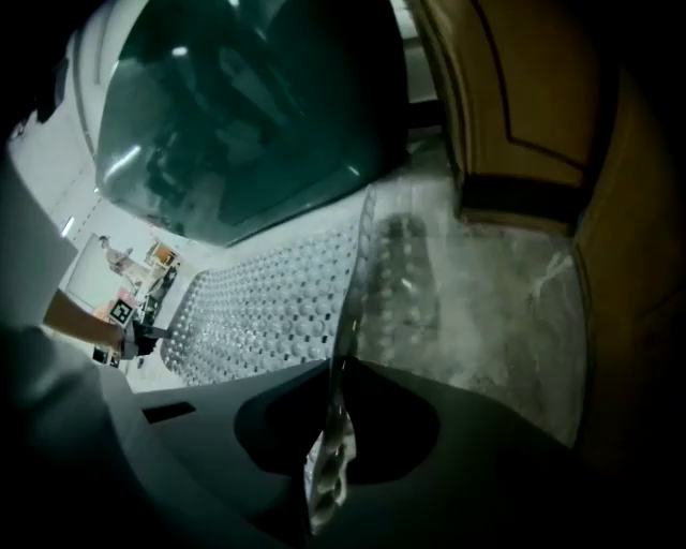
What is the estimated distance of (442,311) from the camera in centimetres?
15.8

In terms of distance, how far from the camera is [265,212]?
1.220 ft

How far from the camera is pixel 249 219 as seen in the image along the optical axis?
390mm
